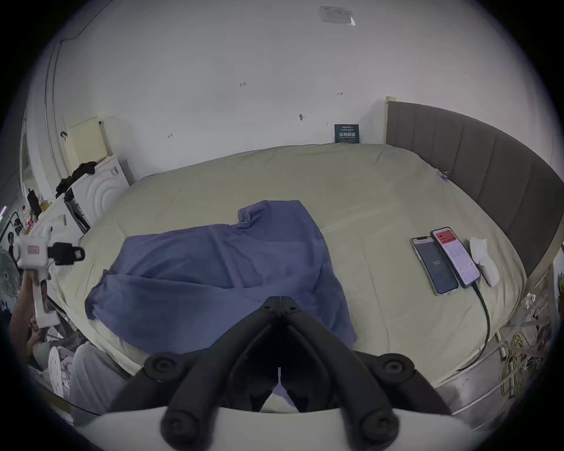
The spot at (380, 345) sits 6.8 in from the camera.
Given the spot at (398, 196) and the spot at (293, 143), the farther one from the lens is the spot at (293, 143).
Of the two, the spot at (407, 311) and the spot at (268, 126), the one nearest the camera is the spot at (407, 311).
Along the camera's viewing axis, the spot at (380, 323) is 7.8 in out.
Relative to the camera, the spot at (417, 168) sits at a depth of 20.0 in.
